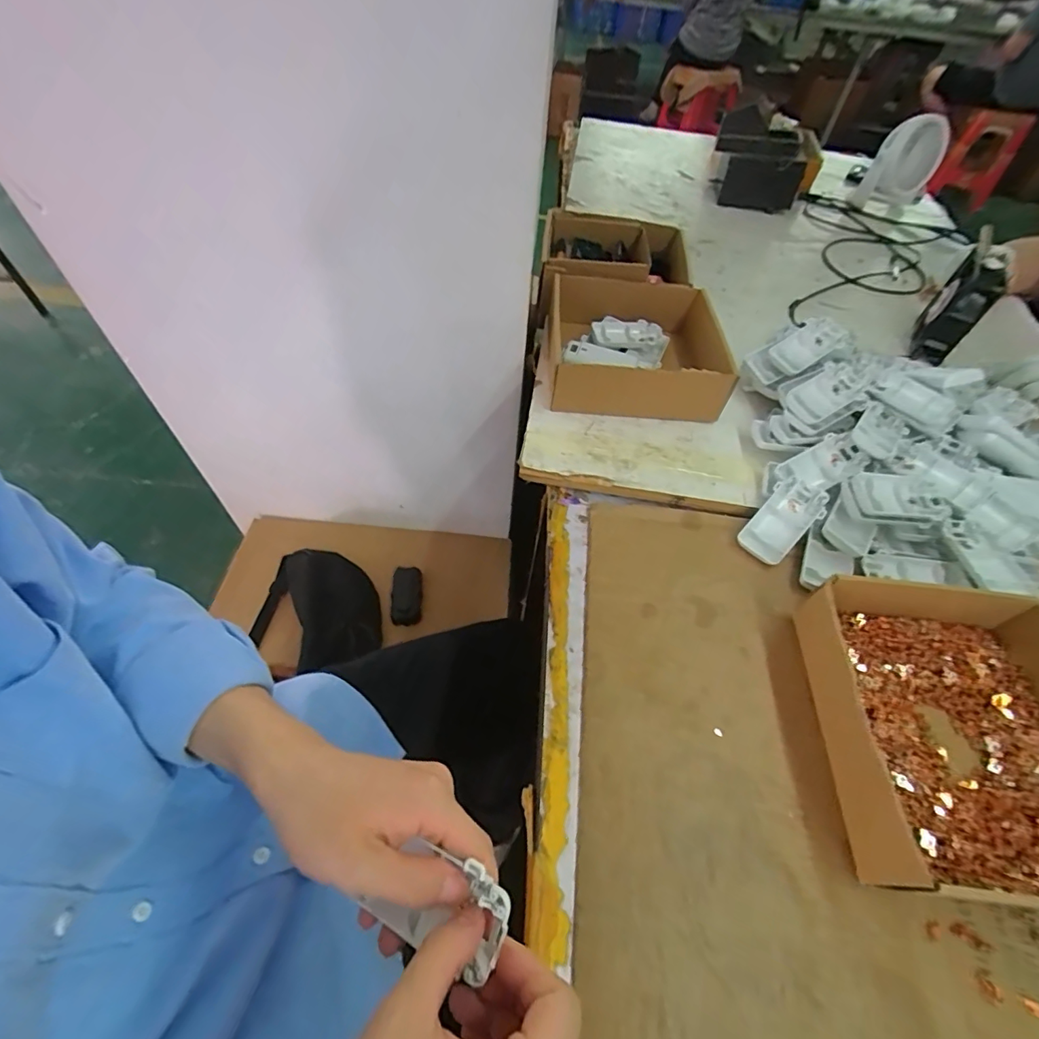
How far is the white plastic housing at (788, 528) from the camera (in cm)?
49.7
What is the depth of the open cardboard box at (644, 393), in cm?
63.5
